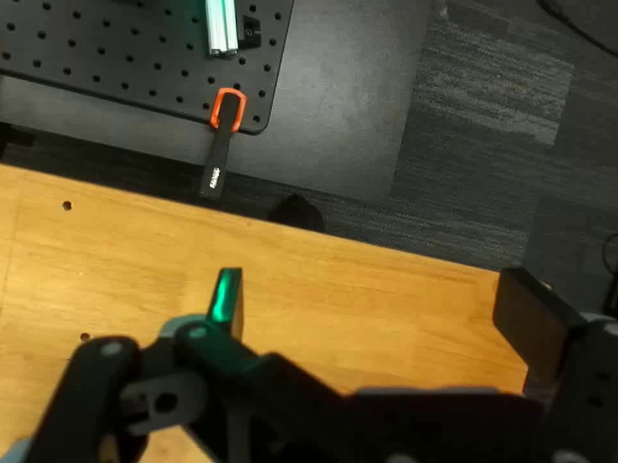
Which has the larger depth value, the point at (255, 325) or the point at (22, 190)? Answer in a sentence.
For the point at (255, 325) versus the point at (22, 190), the deeper object is the point at (255, 325).

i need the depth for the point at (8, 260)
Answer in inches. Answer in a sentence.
The camera sees the point at (8, 260) at a depth of 17.1 in.

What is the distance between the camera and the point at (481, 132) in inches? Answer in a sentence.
Measured from the camera, the point at (481, 132) is 58.3 in away.

